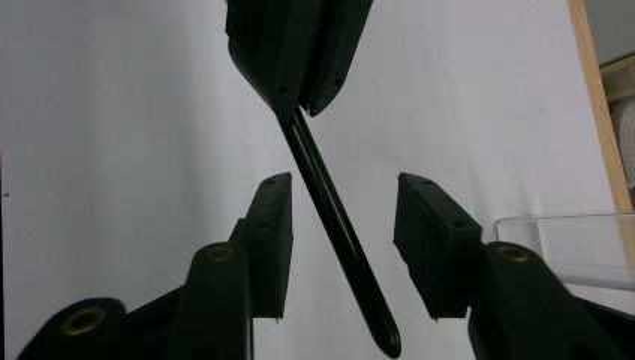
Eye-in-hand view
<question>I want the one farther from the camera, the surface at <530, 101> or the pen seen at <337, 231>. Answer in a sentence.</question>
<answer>The surface at <530, 101> is the farther one.</answer>
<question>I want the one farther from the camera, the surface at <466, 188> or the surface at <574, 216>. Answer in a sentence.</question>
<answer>The surface at <466, 188> is the farther one.</answer>
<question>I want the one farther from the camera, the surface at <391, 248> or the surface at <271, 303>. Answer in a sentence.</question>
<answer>The surface at <391, 248> is the farther one.</answer>
